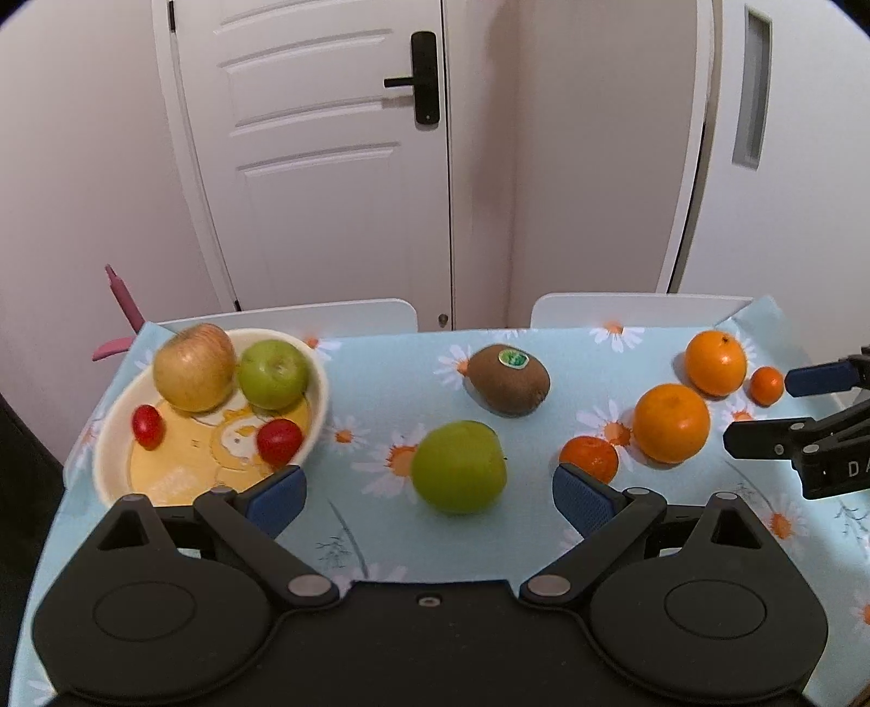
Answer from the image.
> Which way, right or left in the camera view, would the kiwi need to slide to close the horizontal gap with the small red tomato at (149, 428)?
left
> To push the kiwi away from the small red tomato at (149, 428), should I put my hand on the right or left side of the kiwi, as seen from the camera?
left
